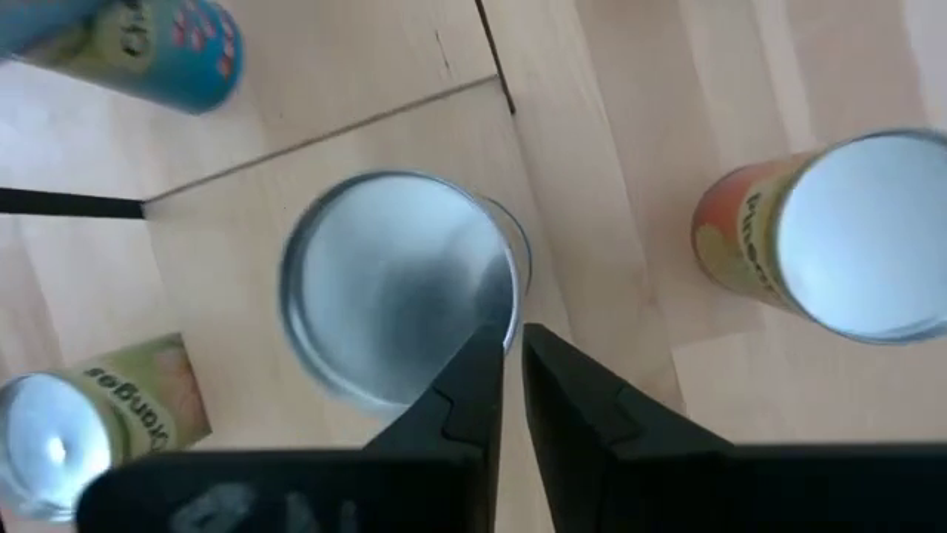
**Question:** Scanning this photo from bottom to top, which do you reach first, the silver-topped corn can located at 156,49 or the grey-topped can located at 406,271?
**Answer:** the grey-topped can

**Question:** From the viewpoint of someone looking back toward the camera, is the silver-topped corn can located at 156,49 on their left or right?
**Answer:** right

**Question:** When the silver-topped corn can located at 156,49 is pulled away from the grey-topped can located at 406,271, which side of the silver-topped corn can located at 156,49 goes last, left or right?
**Answer:** right

**Question:** Making a collage where they overlap and the real depth order is kept, which of the silver-topped corn can located at 156,49 or the grey-topped can located at 406,271 goes behind?
**Answer:** the silver-topped corn can

